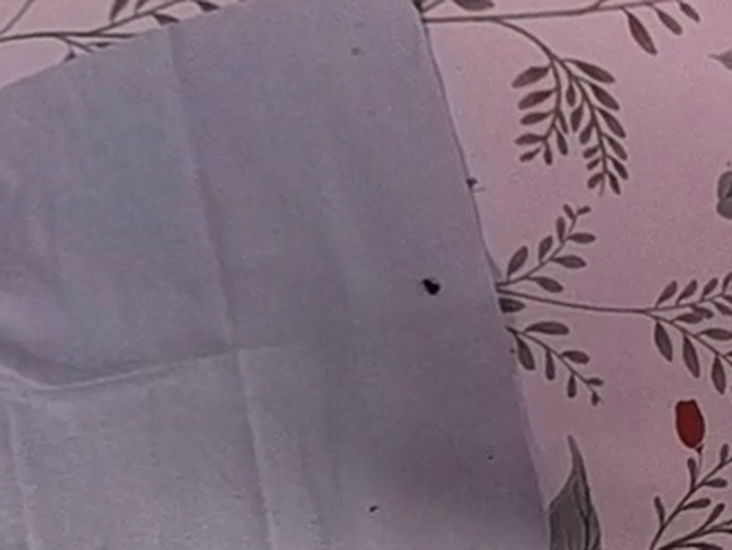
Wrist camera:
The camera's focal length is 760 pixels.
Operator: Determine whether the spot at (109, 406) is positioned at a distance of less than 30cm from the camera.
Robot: yes
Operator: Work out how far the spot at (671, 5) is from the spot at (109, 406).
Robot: 14.9cm
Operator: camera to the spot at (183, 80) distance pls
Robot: 15.5cm
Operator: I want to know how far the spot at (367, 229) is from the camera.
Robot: 14.9cm
